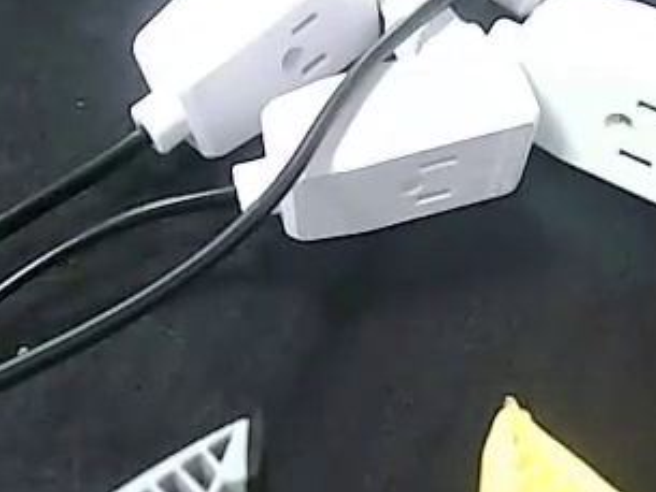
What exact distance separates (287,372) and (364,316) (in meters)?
0.019

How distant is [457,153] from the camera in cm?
18.6

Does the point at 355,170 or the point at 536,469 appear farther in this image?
the point at 355,170

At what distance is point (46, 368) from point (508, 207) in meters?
0.099

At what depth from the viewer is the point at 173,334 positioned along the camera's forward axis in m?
0.192

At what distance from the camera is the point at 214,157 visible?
21.0 centimetres

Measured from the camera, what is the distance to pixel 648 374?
18.9cm

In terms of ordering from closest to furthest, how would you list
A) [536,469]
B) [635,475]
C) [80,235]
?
[536,469]
[635,475]
[80,235]

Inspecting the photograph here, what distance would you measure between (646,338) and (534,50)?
6.0 centimetres

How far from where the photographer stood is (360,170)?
7.17 inches

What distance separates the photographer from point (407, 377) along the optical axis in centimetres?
18.8

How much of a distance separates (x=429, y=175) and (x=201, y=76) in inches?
1.90

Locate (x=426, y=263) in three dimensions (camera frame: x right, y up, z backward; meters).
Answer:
(0.020, -0.004, -0.199)

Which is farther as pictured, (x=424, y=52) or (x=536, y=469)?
(x=424, y=52)

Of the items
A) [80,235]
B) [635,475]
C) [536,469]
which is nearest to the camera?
[536,469]

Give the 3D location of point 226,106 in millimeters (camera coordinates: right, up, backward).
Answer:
(-20, 28, -196)

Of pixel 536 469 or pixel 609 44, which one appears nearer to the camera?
pixel 536 469

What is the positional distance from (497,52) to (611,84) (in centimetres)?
2.3

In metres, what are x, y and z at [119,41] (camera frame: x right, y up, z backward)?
(-0.048, 0.046, -0.223)

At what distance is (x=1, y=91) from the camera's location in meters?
0.217

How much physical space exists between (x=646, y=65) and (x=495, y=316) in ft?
0.180

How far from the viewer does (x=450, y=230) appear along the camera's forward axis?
0.203m

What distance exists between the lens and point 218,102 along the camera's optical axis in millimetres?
195
